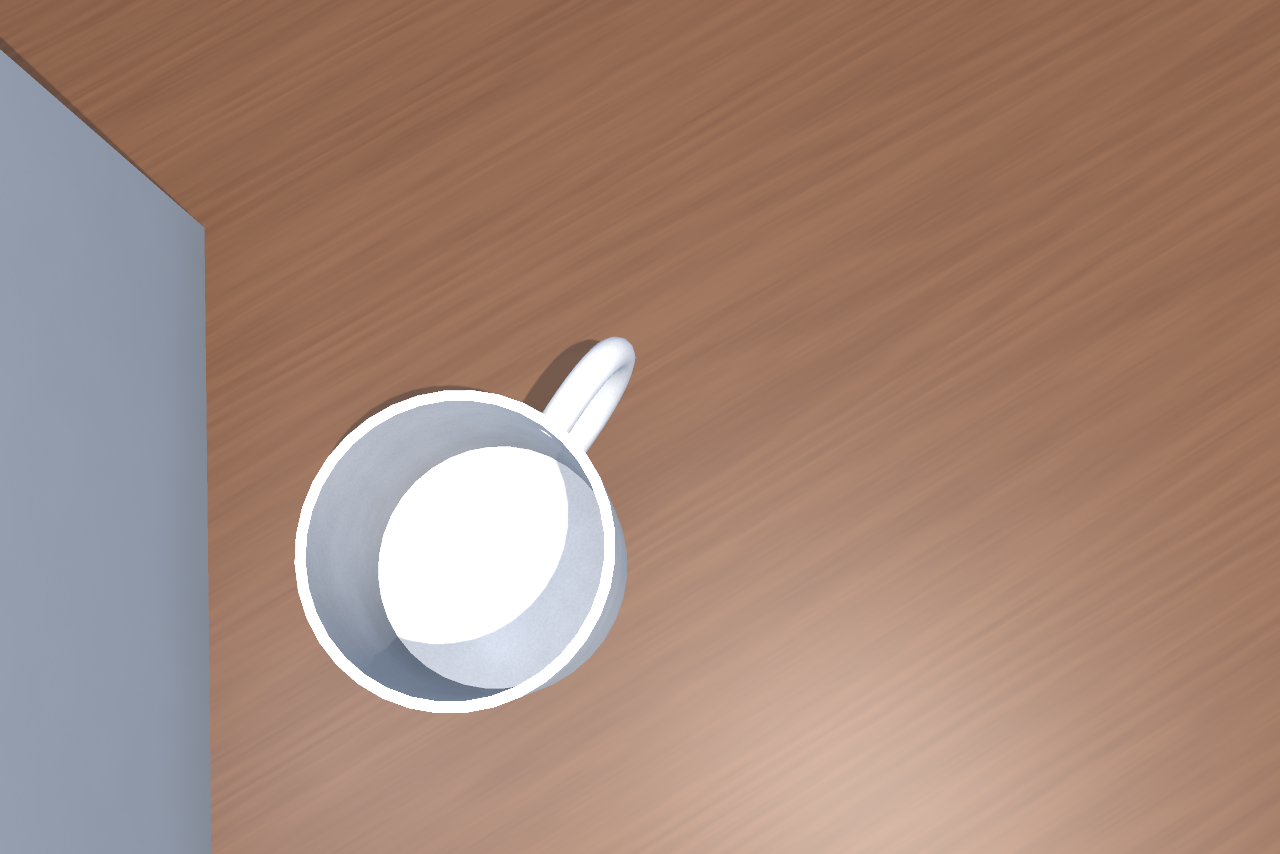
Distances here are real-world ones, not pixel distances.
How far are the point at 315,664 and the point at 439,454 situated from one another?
0.08m

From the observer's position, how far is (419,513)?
0.38 metres

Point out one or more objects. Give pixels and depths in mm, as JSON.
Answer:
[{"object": "mug", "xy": [467, 543], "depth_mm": 376}]

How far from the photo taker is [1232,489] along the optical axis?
37.6 centimetres

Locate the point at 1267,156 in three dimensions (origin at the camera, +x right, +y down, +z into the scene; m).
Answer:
(0.225, -0.097, 0.397)

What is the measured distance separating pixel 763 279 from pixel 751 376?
0.117 ft

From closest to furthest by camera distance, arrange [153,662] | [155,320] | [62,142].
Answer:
[62,142]
[153,662]
[155,320]

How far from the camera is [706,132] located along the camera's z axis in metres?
0.41

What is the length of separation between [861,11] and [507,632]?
0.853 ft

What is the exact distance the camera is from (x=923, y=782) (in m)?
0.36

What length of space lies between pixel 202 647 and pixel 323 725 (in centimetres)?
4.8

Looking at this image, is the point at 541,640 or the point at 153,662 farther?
the point at 541,640

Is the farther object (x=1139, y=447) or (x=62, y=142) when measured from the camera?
(x=1139, y=447)

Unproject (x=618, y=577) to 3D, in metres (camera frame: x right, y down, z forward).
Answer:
(-0.006, 0.044, 0.327)

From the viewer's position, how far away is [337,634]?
0.30 m

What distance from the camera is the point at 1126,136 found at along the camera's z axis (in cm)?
40.0

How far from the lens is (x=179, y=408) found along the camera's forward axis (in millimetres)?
369

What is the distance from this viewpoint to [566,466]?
380mm
